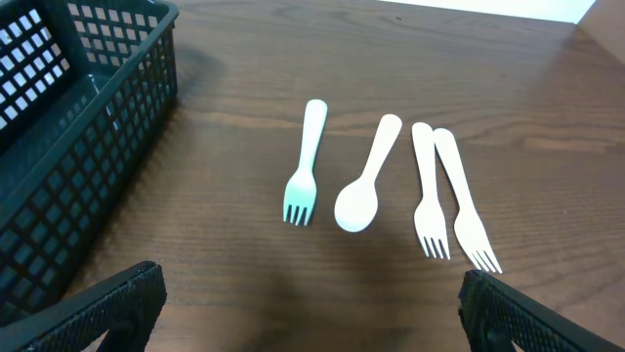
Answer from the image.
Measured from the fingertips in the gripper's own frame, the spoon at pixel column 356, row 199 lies 0.038 m right, 0.058 m down and 0.161 m forward.
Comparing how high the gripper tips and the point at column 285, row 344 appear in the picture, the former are higher.
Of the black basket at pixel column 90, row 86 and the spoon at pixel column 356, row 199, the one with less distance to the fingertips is the spoon.
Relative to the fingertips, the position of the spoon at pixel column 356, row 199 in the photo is higher.
